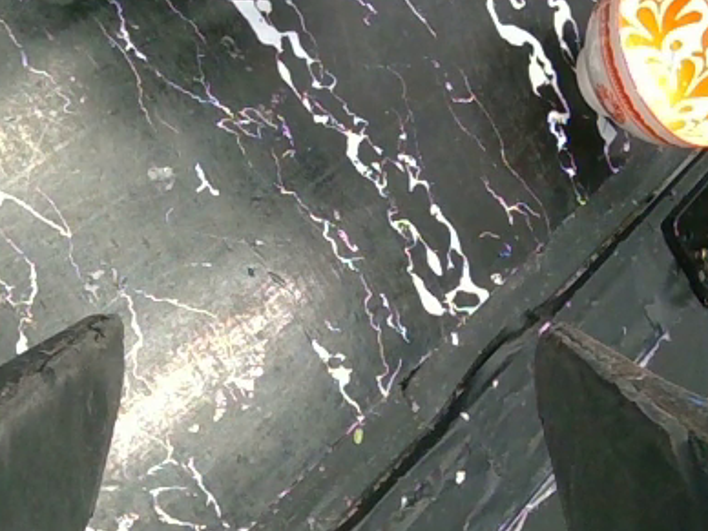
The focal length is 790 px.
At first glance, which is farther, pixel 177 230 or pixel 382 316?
pixel 382 316

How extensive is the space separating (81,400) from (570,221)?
15.17 inches

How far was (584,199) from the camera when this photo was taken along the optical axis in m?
0.472

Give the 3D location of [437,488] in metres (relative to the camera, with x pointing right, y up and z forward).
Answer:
(0.041, -0.110, 0.394)

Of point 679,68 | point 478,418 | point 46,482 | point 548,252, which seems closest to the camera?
point 46,482

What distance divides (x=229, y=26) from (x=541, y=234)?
0.208 meters

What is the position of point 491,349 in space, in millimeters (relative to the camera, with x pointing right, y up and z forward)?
(73, -44, 423)

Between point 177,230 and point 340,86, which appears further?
point 340,86

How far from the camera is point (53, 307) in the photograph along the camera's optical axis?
0.996 feet

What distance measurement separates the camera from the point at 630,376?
0.110 m

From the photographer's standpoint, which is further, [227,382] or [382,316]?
[382,316]

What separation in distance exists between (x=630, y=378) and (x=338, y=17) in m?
0.318

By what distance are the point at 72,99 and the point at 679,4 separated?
0.364 m

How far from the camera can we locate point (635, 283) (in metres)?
0.490

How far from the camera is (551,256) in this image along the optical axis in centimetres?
45.4

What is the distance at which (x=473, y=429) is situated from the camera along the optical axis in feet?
1.346

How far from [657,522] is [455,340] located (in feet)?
1.037

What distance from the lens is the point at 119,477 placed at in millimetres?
310

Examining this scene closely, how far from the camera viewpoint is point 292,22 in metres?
0.376

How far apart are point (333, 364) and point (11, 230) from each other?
0.151m

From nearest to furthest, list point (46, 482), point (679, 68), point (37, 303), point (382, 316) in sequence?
point (46, 482)
point (37, 303)
point (382, 316)
point (679, 68)

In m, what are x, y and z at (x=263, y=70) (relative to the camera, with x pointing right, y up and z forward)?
(-0.042, 0.091, 0.364)

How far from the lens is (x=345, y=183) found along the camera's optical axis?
38.1 cm
